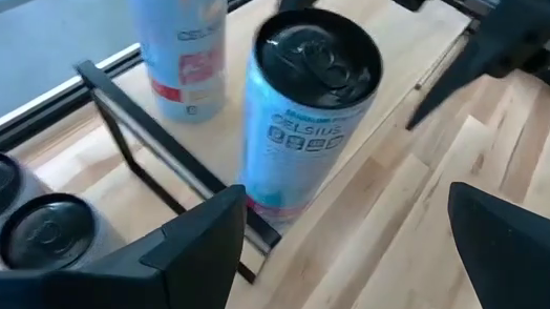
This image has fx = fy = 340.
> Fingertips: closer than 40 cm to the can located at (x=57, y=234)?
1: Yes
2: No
1: Yes
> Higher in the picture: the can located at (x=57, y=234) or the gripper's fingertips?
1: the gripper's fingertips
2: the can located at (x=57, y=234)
1: the gripper's fingertips
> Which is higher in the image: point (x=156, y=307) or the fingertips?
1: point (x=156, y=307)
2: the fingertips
2: the fingertips
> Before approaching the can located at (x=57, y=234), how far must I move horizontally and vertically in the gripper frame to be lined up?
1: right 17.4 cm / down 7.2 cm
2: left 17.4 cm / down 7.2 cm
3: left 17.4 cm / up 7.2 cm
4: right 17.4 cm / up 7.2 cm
2: left 17.4 cm / down 7.2 cm
